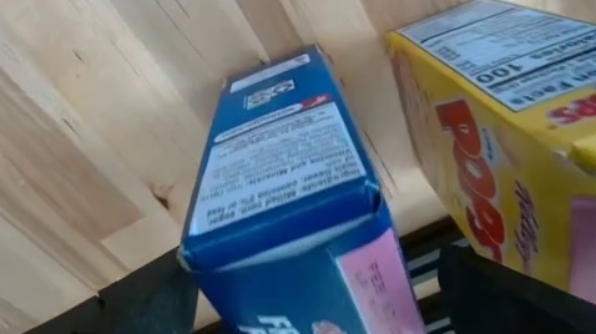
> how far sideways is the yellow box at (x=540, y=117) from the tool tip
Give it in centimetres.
4.1 cm to the right
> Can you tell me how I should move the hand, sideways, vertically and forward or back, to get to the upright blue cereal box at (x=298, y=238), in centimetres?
0.8 cm to the left, 2.2 cm up, 3.0 cm back
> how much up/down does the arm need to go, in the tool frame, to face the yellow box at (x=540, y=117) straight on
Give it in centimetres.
4.1 cm up
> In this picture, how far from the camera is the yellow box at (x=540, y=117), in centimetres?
8.2 cm
